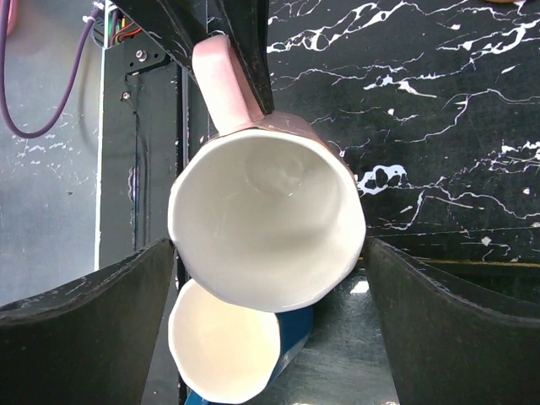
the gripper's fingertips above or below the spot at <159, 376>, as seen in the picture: above
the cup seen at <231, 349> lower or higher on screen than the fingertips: lower
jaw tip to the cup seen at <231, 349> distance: 4 inches
